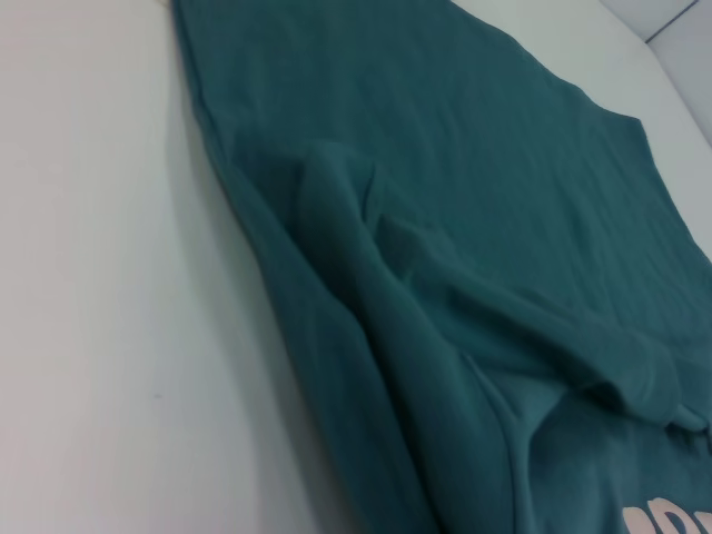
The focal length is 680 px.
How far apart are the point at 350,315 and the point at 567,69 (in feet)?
1.691

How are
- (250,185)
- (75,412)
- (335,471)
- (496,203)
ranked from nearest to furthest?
1. (75,412)
2. (335,471)
3. (250,185)
4. (496,203)

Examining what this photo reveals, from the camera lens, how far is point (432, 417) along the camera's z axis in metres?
0.233

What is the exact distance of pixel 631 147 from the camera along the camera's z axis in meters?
0.634

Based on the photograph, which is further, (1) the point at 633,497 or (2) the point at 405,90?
(2) the point at 405,90

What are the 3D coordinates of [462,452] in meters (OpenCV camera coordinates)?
(0.039, 0.061, 0.231)

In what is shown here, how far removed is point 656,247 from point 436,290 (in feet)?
1.033

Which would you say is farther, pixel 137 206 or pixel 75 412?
pixel 137 206

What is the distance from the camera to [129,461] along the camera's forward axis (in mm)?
172

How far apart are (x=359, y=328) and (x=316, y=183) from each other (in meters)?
0.067

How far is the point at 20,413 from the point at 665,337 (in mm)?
401

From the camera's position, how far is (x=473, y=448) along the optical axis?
0.763 feet

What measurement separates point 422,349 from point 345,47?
0.202m

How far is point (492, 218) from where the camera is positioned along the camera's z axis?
1.242ft

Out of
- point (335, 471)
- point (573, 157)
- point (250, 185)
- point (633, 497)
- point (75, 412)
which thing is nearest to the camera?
point (75, 412)

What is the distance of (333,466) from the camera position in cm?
21.3

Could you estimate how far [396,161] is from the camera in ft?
1.123

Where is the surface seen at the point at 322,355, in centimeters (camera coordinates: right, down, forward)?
(-0.9, 2.8, 22.8)

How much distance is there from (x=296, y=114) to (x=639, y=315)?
26.5cm

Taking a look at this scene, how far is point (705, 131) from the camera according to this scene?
0.948m

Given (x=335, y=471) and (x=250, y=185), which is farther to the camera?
(x=250, y=185)

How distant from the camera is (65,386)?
0.172 metres

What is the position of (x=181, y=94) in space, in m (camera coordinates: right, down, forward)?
(-0.065, -0.069, 0.264)
